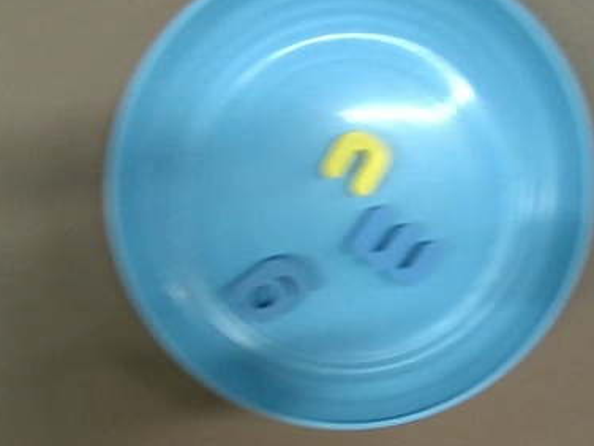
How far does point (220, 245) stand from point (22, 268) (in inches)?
3.43

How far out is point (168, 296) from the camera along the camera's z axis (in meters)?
0.26

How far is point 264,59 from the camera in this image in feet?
0.84

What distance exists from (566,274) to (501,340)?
0.133 ft

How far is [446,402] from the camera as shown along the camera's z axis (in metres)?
0.26

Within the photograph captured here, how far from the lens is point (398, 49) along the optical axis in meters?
0.26

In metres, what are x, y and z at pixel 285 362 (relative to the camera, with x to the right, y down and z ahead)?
(-0.005, 0.063, 0.275)

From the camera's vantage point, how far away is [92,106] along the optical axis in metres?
0.27

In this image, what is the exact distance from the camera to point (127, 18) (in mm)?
259

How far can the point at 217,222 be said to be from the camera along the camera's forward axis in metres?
0.27

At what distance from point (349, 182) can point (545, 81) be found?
0.09m

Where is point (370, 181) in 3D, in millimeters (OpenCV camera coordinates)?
(31, -17, 259)

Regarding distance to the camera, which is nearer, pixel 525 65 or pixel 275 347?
pixel 525 65

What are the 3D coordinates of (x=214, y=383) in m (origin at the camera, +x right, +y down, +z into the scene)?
(-0.035, 0.068, 0.259)

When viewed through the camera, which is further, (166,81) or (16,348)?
(16,348)

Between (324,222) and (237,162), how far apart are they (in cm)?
4.5

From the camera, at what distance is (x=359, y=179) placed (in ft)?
0.85

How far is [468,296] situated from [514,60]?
0.10 meters

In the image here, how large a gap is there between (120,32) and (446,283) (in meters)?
0.17

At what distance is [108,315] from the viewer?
0.917 ft

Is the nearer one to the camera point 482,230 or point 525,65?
point 525,65
